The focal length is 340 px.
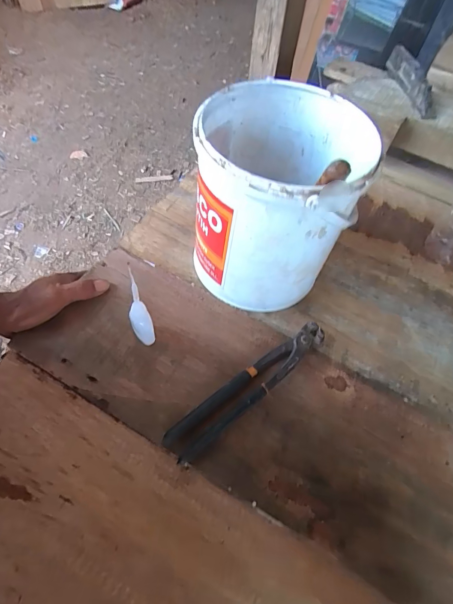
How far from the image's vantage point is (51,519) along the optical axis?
0.994 ft

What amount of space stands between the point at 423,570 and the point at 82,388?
377 mm

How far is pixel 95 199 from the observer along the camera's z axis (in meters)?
1.75

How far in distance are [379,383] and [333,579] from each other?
0.21 m

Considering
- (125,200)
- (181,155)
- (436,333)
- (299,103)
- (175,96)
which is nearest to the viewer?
(299,103)

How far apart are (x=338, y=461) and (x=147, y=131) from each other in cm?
225.3

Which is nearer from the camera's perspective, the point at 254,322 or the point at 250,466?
the point at 250,466

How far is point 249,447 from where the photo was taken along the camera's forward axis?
1.138 ft

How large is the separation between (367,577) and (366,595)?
13 mm

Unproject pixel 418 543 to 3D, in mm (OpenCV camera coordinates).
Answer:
(182, 230, 319)

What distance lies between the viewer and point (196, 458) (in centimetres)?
33.6

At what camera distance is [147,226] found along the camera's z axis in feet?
1.67

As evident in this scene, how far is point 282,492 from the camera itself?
330 millimetres

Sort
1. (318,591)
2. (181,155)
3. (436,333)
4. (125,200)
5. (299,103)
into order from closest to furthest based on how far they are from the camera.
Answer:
1. (318,591)
2. (299,103)
3. (436,333)
4. (125,200)
5. (181,155)

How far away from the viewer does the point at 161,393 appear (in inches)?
14.63

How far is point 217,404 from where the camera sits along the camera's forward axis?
0.37 metres

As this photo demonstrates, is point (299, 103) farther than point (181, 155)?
No

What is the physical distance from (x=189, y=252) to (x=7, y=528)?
365 mm

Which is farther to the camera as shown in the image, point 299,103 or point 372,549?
point 299,103

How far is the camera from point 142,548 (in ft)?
0.97

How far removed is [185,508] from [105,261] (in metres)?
0.32

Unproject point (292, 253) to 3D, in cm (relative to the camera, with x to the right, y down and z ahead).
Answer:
(6.7, -4.8, 35.2)

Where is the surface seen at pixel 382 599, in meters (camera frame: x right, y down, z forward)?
(0.136, 0.261, 0.291)
